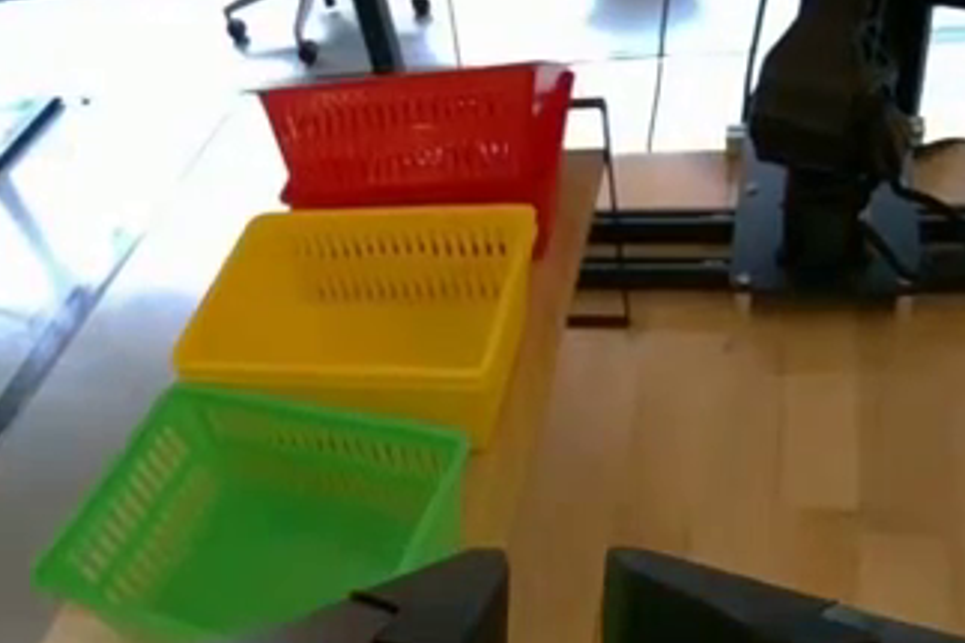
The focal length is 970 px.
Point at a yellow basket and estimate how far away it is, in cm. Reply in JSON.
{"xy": [362, 309], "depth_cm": 52.9}
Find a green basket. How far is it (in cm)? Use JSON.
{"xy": [270, 503], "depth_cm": 45.7}
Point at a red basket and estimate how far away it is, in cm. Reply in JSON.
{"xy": [443, 136], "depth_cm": 55.7}
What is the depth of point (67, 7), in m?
4.384
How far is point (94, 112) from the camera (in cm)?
357.0
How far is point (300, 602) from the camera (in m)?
0.414
